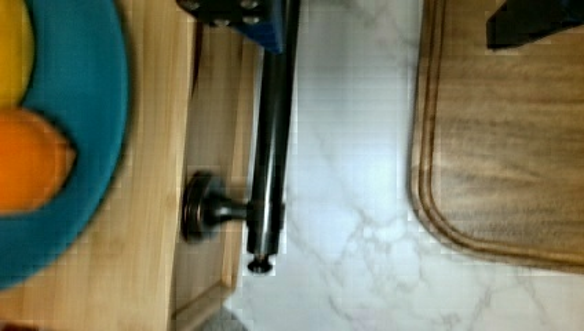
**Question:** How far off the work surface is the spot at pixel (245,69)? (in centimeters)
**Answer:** 2.1 cm

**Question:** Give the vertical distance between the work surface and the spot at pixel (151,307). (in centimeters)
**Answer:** 12.8 cm

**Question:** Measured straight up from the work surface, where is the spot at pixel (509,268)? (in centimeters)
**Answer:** 0.0 cm

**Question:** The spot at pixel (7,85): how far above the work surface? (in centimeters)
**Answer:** 16.1 cm

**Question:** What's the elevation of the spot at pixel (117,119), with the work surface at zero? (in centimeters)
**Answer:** 15.2 cm

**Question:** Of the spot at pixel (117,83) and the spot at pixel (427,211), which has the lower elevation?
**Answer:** the spot at pixel (427,211)

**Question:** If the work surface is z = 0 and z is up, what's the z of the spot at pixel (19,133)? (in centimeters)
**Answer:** 17.5 cm

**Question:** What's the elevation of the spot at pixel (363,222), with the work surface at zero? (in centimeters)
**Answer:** 0.0 cm

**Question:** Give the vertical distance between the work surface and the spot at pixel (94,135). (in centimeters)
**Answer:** 14.4 cm

